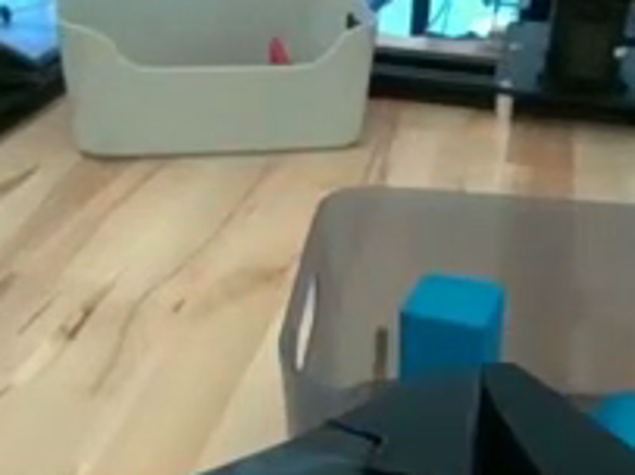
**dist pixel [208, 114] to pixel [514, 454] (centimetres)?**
55.3 centimetres.

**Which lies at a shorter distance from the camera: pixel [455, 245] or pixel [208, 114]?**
Pixel [455, 245].

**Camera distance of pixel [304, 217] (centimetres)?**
55.4 centimetres.

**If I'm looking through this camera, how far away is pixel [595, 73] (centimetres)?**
71.3 centimetres.

